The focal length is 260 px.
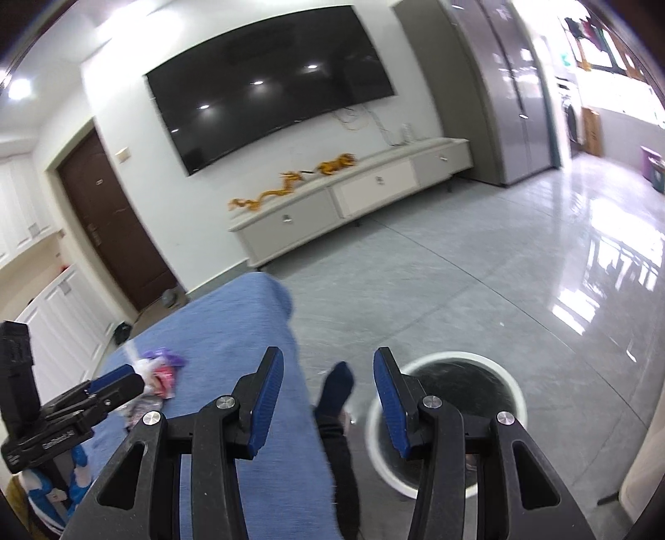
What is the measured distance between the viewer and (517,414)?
263mm

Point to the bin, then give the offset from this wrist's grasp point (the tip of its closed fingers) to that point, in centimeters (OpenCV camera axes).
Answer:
[513,389], offset (28.1, 11.6, 16.2)

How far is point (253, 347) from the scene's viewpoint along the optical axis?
14.20 inches

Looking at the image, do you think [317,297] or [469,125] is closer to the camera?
[317,297]

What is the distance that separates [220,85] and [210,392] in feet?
5.440

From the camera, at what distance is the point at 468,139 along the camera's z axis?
1488mm

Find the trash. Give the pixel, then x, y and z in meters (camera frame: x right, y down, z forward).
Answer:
[160,372], at (-0.277, 0.138, 0.341)

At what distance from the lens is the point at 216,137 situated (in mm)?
1251

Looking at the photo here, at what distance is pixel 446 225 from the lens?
1.337m

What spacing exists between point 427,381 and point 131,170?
1932 mm

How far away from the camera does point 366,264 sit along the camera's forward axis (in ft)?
4.293

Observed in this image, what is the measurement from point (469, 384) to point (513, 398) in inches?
3.93

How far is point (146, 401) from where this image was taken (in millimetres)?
294

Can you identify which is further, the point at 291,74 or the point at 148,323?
the point at 148,323

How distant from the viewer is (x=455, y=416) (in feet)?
0.219

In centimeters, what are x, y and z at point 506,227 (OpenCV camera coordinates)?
(96.7, -33.7, 111.8)

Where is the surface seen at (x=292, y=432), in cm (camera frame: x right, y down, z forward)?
(-4.0, 16.1, 25.4)

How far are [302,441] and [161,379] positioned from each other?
0.835 feet

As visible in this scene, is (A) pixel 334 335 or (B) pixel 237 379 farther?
(A) pixel 334 335
